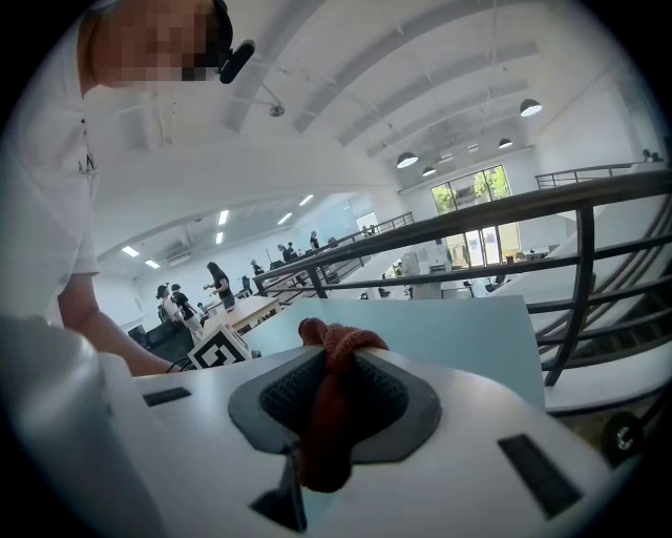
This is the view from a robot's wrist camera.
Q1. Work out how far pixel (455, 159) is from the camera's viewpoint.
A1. The depth is 4.24 m.

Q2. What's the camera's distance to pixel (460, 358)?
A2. Close to 0.26 m.

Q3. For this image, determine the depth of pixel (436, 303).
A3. About 0.49 m.

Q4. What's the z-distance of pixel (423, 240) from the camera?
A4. Roughly 0.55 m from the viewpoint.

